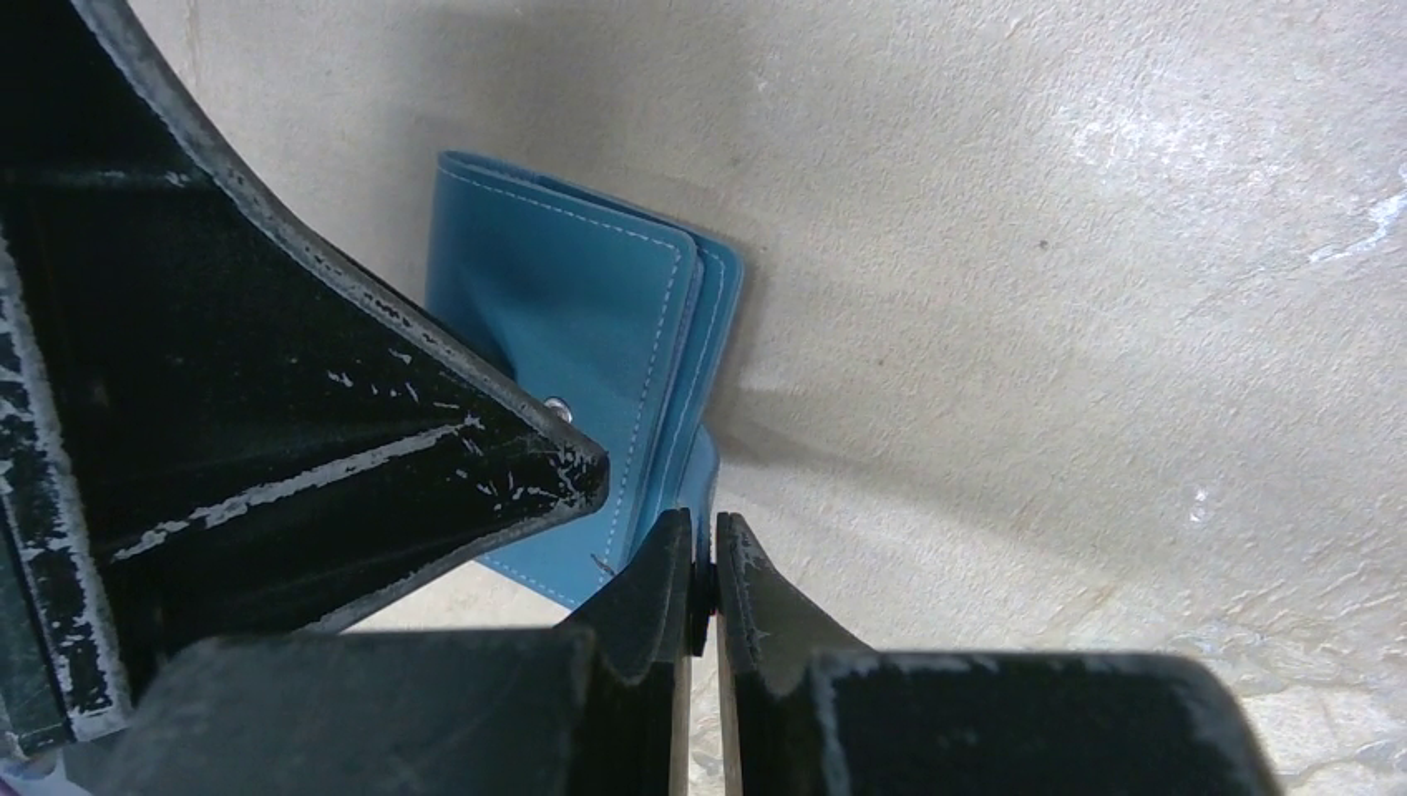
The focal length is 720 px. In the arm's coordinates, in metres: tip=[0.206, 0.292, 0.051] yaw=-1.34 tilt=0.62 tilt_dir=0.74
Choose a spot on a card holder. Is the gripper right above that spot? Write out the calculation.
Card holder: at (578, 289)
Spot straight below the gripper: (761, 468)
Offset right in the image ≈ -0.037 m
Offset up in the image ≈ 0.047 m
Image right, in the arm's axes = (cos(yaw), sin(yaw)) = (cos(-1.34), sin(-1.34)) = (0.229, -0.973)
Image up, in the arm's axes = (-sin(yaw), cos(yaw)) = (0.973, 0.229)
Move = offset right × image right + offset up × image up = -0.037 × (0.229, -0.973) + 0.047 × (0.973, 0.229) = (0.037, 0.047) m
New position = tip + move = (0.206, 0.292) + (0.037, 0.047) = (0.243, 0.339) m
Distance to move = √(0.037² + 0.047²) = 0.060 m
Lined up (within 0.02 m)? 0.060 ≥ 0.02, so no
